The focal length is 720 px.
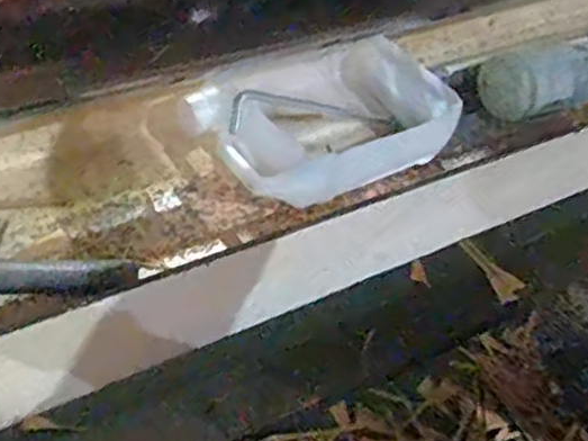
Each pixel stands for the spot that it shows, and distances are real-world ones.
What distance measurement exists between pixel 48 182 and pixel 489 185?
1.413 ft

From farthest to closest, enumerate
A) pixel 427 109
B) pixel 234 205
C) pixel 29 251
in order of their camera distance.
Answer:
pixel 427 109 > pixel 234 205 > pixel 29 251

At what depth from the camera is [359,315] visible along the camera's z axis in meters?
1.025

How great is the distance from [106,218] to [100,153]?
8.5 cm

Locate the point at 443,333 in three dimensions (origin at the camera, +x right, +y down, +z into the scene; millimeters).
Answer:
(198, 150, 1026)

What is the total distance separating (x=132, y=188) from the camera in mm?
634

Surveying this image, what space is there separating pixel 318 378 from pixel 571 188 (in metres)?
0.403

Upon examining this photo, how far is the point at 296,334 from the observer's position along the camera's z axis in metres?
0.993

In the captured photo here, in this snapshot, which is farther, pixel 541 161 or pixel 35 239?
pixel 541 161

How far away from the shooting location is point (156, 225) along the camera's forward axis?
611mm

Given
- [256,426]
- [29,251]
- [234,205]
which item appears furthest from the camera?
[256,426]

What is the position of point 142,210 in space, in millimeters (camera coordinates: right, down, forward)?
(-132, -8, 619)

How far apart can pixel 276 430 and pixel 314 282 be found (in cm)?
35.9

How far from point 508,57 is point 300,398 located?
49.4 cm

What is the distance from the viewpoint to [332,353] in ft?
3.278

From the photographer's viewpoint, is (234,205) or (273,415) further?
(273,415)

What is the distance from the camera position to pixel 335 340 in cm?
100.5

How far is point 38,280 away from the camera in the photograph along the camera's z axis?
52.8 centimetres

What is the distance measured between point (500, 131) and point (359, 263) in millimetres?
232

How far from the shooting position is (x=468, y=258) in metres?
1.028

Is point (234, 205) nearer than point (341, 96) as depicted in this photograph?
Yes

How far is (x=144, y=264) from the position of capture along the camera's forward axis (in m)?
0.577

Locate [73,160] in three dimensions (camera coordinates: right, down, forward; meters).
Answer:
(-0.205, -0.055, 0.650)
